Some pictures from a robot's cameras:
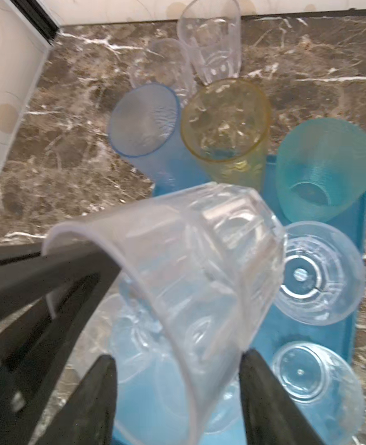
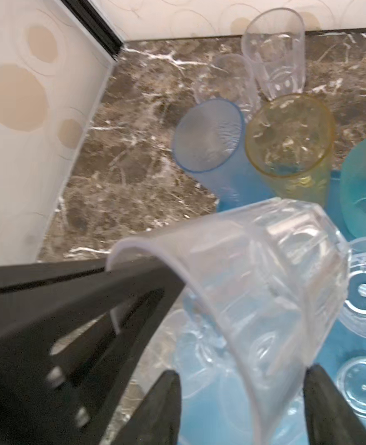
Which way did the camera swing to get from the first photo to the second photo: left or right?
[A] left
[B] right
A
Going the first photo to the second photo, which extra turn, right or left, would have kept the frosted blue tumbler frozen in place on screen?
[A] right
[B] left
A
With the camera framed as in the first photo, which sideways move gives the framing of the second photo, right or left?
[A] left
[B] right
A
